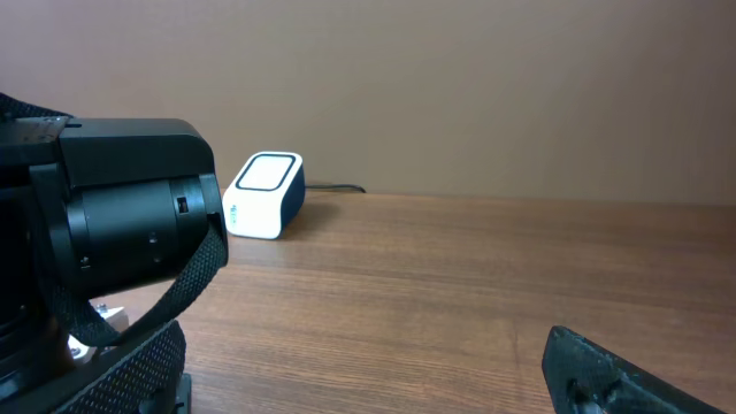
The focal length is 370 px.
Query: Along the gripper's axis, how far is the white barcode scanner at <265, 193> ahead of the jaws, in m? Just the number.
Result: 0.39
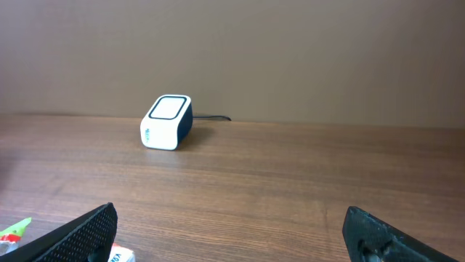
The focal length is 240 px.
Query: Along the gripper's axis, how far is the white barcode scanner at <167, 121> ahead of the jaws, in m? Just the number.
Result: 0.39
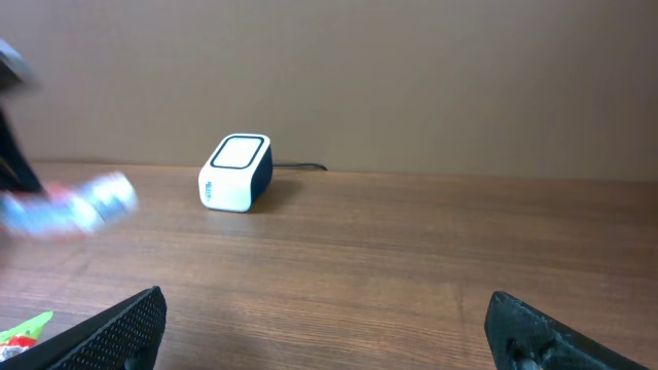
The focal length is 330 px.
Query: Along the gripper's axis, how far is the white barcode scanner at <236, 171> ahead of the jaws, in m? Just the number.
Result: 0.39
